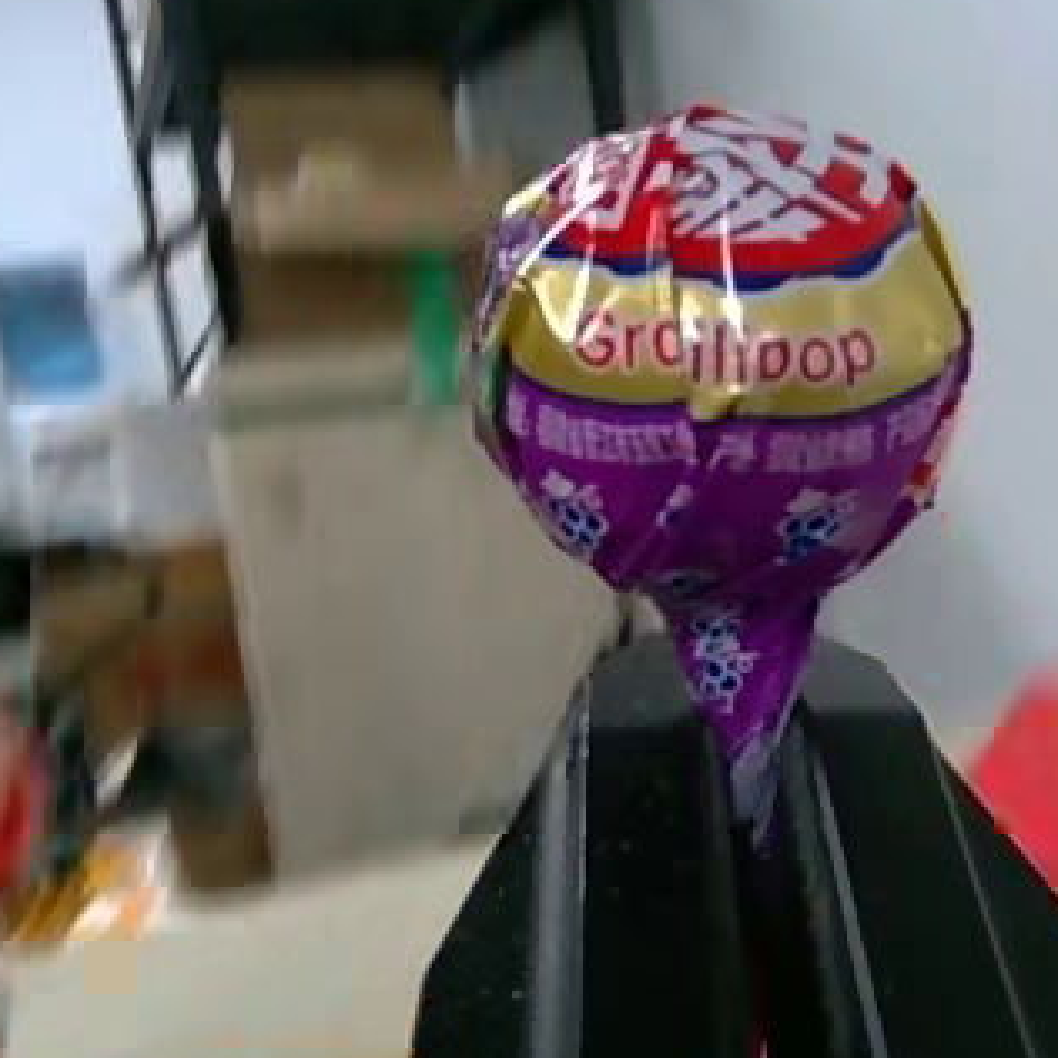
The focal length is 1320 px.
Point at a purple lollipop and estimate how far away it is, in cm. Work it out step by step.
Pixel: (724, 349)
Edge pixels: (575, 554), (958, 284)
Apparent size = √((958 − 575)² + (554 − 284)²) = 469 px
Actual size ≈ 2.9 cm
Distance from the camera = focal length × actual size / apparent size = 1320 × 2.9 / 469 = 8.2 cm
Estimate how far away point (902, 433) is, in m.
0.08
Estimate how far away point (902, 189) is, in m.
0.08
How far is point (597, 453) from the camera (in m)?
0.08
